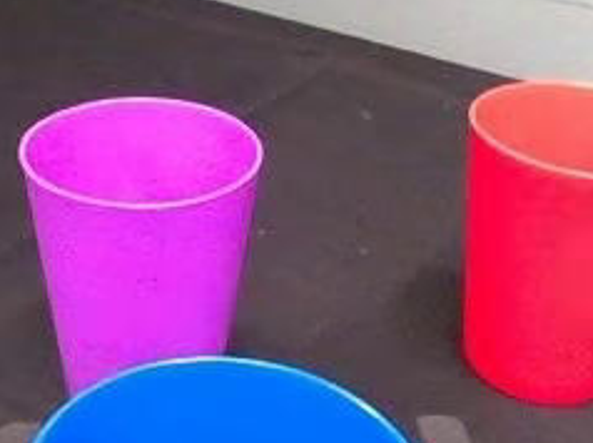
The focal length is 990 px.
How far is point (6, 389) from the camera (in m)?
0.295
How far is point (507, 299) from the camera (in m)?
0.277
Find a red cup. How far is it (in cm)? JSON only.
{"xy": [586, 175], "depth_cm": 24.4}
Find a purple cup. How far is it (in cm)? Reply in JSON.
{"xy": [143, 182], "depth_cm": 29.6}
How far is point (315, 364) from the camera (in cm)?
30.6
